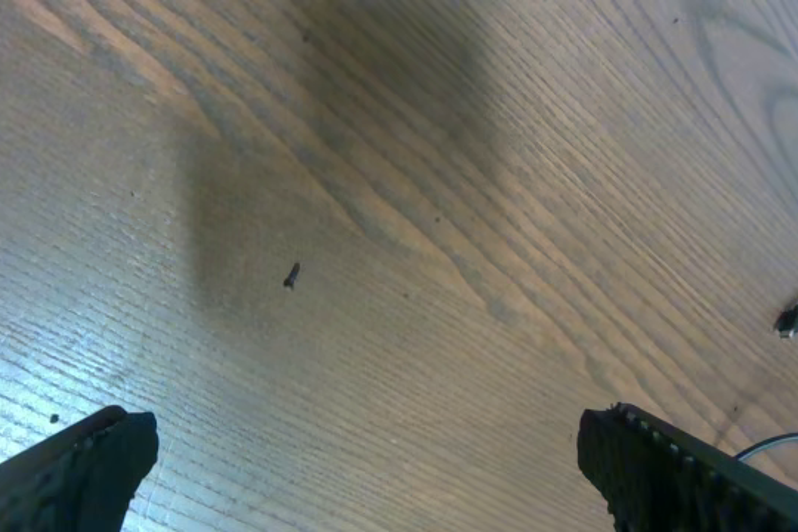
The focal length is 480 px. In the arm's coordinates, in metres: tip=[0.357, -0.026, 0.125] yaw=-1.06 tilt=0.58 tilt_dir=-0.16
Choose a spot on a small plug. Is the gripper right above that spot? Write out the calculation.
Small plug: pixel (789, 319)
Where the gripper would land: (256, 337)
Gap right in the image ~ 0.387 m
Gap up in the image ~ -0.006 m (as if seen from straight overhead; perspective puts the point's pixel above the landing spot)
Image right, in the arm's axes = (cos(yaw), sin(yaw)) = (cos(-1.06), sin(-1.06)) = (0.489, -0.872)
Image up, in the arm's axes = (-sin(yaw), cos(yaw)) = (0.872, 0.489)
Move = gap right * image right + gap up * image up = 0.387 * (0.489, -0.872) + (-0.006) * (0.872, 0.489) = (0.184, -0.340) m
Target = tip + move = (0.357, -0.026) + (0.184, -0.340) = (0.541, -0.366) m
Distance to move = sqrt(0.184**2 + (-0.340)**2) = 0.387 m
Lined up (within 0.02 m)? 0.387 >= 0.02, so no
